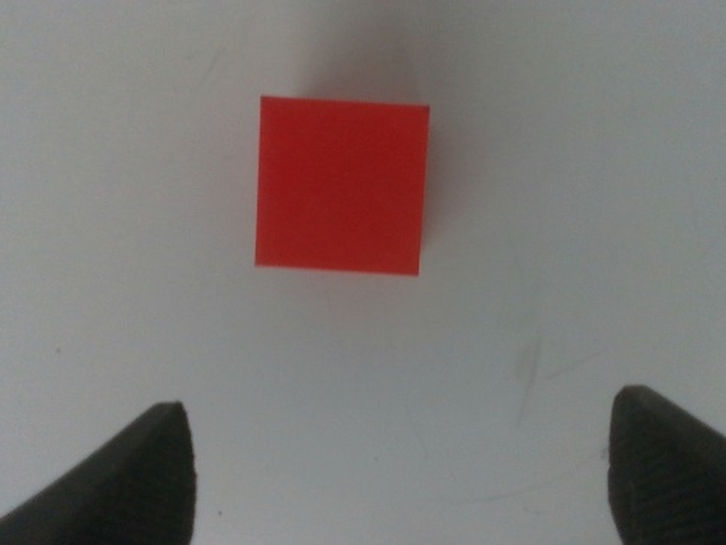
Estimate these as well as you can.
**If you stretched a string from the point at column 173, row 333 straight to the point at column 11, row 388, how long would it be? No need to be exact. Tell me briefly.**
6 centimeters

**What's the camera's distance to the point at column 433, row 124? No need to be exact. Tell me briefly.**
Somewhere near 24 centimeters.

**Work out how far the point at column 135, row 321 is from the camera's viewpoint. No need to be exact. Tell me briefly.**
26 centimeters.

**distance camera the point at column 11, row 388
No need to be exact. Tell me briefly.**
Roughly 26 centimeters.

**Which one is deeper in the image, the point at column 303, row 235 or the point at column 173, row 333? Tell me briefly.**
It would be the point at column 173, row 333.

**How much distance lies between the point at column 191, row 327 and the point at column 135, row 321, point to point? No need to be exact. Tell me briefly.**
Somewhere around 2 centimeters.

